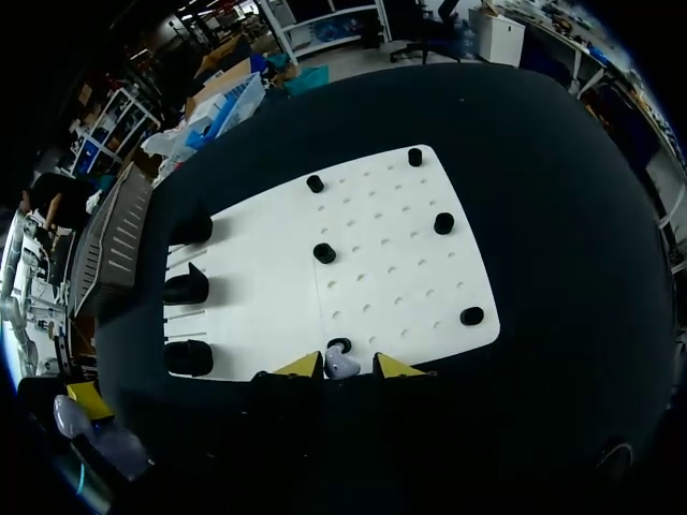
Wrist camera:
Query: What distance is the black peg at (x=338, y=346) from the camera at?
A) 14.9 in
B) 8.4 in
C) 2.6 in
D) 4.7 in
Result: D
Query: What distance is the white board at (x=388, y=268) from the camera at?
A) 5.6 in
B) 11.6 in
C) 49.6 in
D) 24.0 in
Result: A
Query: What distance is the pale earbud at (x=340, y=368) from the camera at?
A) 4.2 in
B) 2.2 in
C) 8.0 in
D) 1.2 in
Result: A
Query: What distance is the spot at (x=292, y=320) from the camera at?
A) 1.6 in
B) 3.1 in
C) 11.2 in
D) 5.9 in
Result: D
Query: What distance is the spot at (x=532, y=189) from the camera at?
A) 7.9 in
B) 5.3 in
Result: B
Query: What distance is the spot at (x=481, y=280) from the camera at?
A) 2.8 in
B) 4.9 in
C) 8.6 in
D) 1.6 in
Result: B
